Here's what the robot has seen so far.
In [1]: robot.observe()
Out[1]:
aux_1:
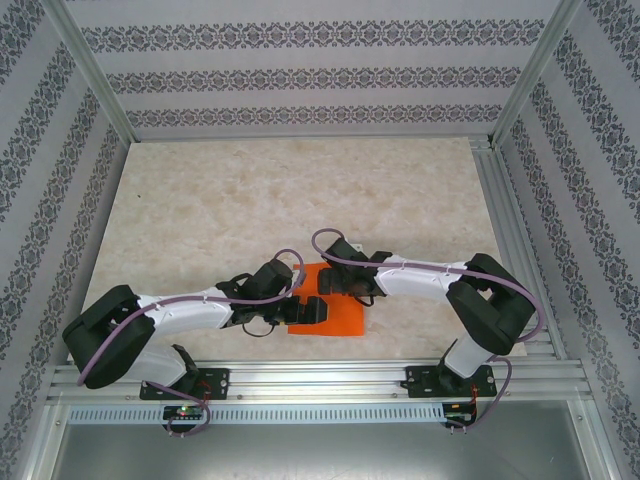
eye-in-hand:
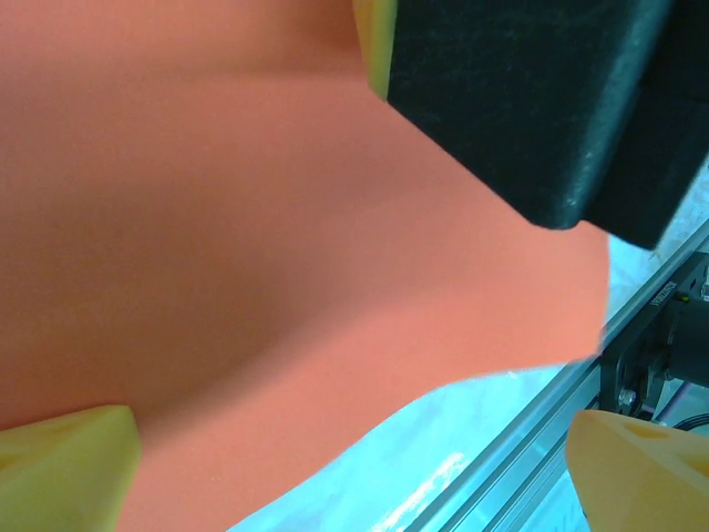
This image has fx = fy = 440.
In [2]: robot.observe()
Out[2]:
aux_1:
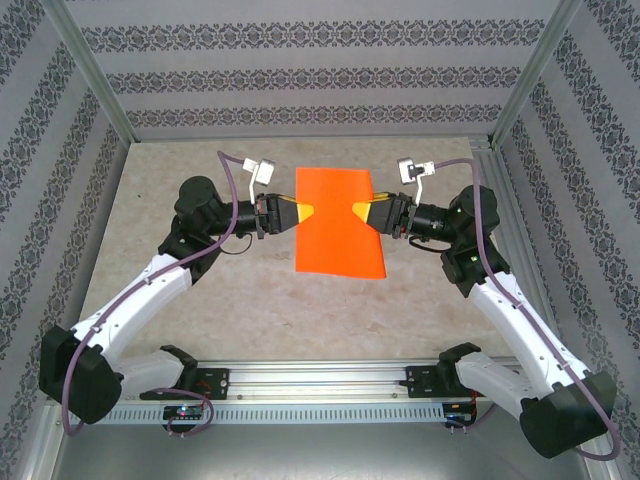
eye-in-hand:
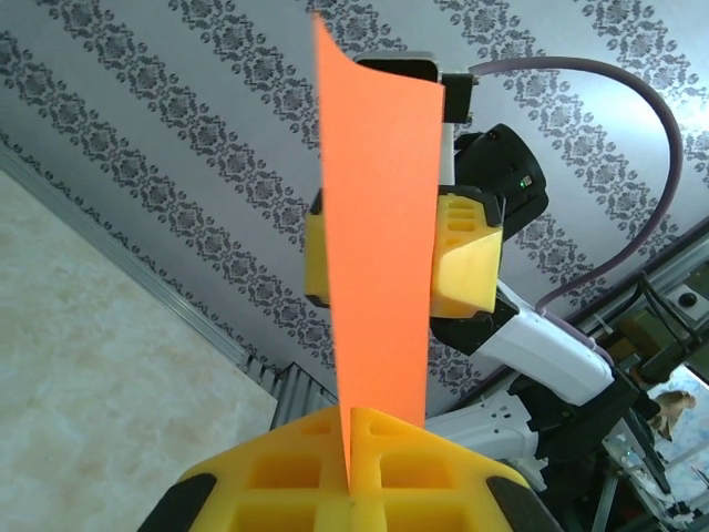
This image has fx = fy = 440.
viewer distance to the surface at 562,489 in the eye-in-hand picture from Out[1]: 27cm
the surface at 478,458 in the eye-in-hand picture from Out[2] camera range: 7cm
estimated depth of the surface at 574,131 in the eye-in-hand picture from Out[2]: 66cm
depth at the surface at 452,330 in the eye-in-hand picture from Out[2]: 34cm
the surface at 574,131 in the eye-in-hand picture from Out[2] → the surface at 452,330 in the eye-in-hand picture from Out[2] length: 48cm
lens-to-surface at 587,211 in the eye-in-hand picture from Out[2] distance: 70cm
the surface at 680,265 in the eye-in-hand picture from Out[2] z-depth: 69cm
